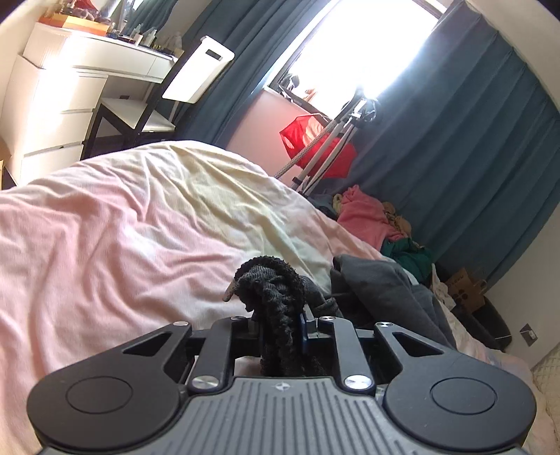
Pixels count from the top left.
> What's the distance from my viewpoint to the spot at pixel (473, 129)? I need it in meters.
1.36m
> For the spot at pixel (379, 188) and the spot at pixel (266, 348), whose distance to the camera is larger?
the spot at pixel (379, 188)
> Pick the nearer of the spot at pixel (248, 111) and the spot at pixel (133, 202).
the spot at pixel (133, 202)
> Depth reading at the spot at pixel (415, 148)? I need it in meters.
1.53m
